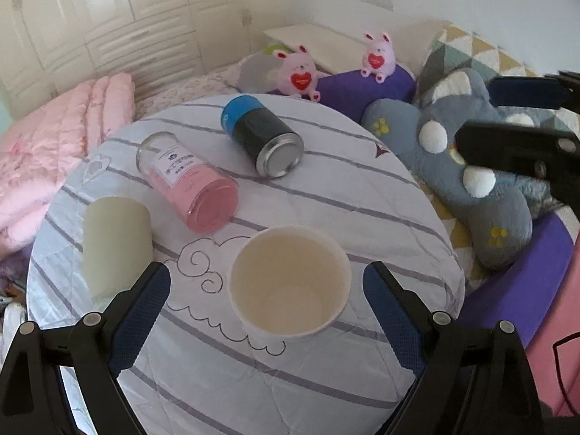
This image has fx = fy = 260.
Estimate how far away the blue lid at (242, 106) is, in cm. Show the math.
True span ≈ 5.7 cm
Opposite edges: (221, 125), (254, 97)
Span in pixels = √((254 - 221)² + (125 - 97)²) = 43 px
Distance = focal length · true span / span in pixels = 260 · 5.7 / 43 = 34.5 cm
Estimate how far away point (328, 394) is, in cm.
15.9
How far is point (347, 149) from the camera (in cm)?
33.5
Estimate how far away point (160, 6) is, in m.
1.35
